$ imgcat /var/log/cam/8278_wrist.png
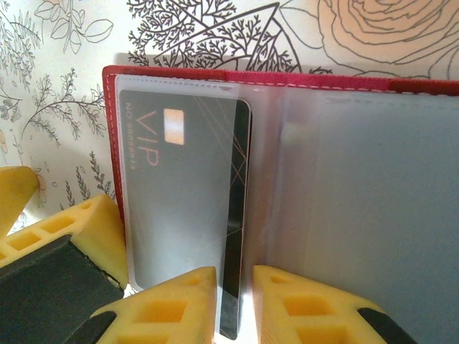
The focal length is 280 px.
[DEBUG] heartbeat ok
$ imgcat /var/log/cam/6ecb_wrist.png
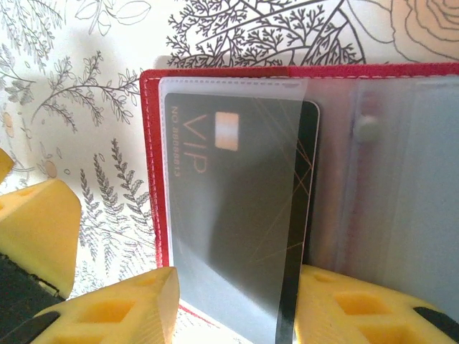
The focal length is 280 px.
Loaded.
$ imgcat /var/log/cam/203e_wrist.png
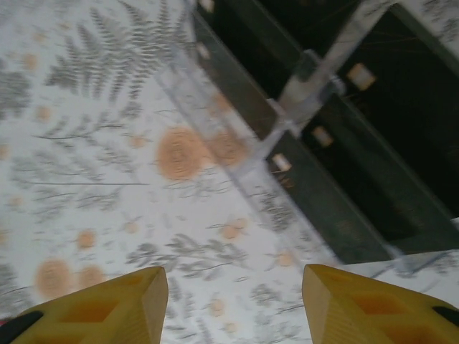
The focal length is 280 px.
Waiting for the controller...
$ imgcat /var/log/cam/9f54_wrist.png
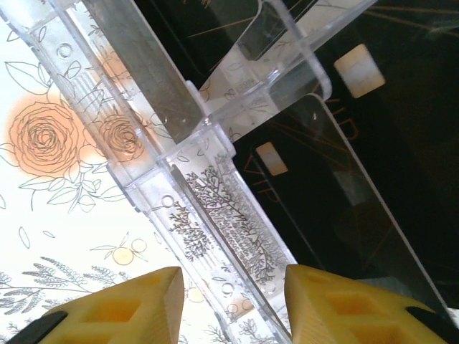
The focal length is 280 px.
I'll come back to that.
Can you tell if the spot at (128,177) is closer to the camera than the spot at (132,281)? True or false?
false

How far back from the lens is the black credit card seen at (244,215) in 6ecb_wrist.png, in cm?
9.4 centimeters

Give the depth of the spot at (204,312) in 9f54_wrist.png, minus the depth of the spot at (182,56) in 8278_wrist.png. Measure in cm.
6.9 centimeters

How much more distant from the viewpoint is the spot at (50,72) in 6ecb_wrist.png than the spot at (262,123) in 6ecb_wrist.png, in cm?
7.0 centimeters

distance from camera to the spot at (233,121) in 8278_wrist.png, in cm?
8.2 centimeters

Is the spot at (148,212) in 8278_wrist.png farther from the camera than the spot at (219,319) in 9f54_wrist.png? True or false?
false

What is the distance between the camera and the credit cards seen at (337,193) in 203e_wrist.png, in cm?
14.5 centimeters

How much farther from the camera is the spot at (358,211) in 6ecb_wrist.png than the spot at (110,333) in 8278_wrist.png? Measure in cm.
2.3 centimeters

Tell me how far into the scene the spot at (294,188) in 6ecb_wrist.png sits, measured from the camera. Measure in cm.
8.3 centimeters

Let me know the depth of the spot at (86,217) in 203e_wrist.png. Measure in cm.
25.8 centimeters

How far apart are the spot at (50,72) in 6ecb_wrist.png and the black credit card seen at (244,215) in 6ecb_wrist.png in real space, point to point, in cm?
13.8 centimeters

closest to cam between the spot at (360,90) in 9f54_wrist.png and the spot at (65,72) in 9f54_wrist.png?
the spot at (360,90) in 9f54_wrist.png

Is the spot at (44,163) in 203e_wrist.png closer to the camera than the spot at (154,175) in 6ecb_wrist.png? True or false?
false

